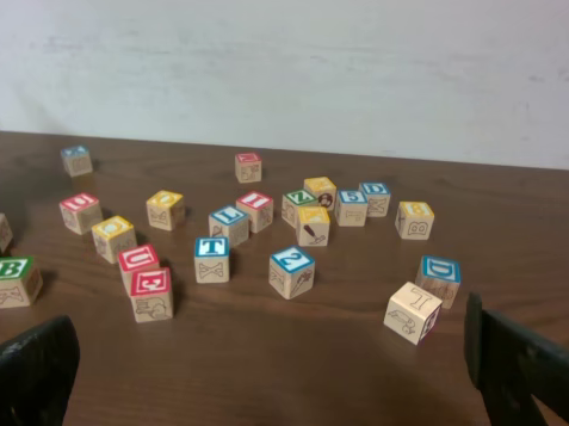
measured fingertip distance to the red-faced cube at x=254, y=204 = 32.3 cm
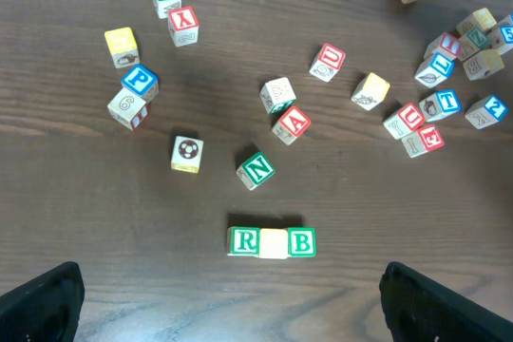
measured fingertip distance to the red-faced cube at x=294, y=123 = 28.7 cm
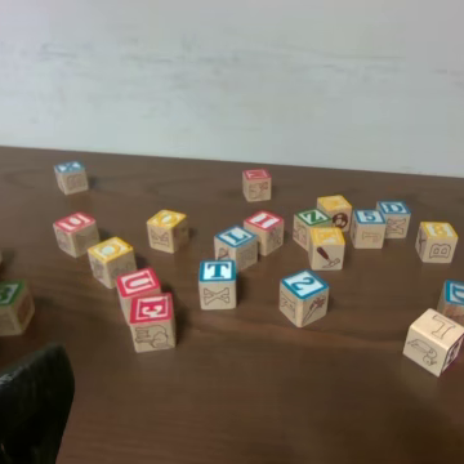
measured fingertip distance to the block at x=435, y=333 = 23.6 cm
